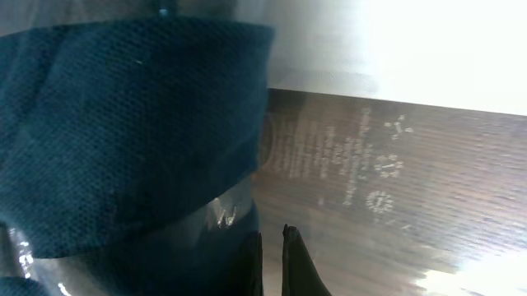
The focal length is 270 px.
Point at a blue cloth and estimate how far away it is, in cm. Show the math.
Position in the image: (134, 94)
Edges: (136, 20), (136, 237)
Apparent size = 237 - 20 = 217 px
Actual size: about 5.3 cm
Depth = focal length * actual size / apparent size = 270 * 5.3 / 217 = 6.6 cm
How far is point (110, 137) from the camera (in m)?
0.064
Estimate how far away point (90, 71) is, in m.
0.063
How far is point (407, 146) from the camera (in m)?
0.100
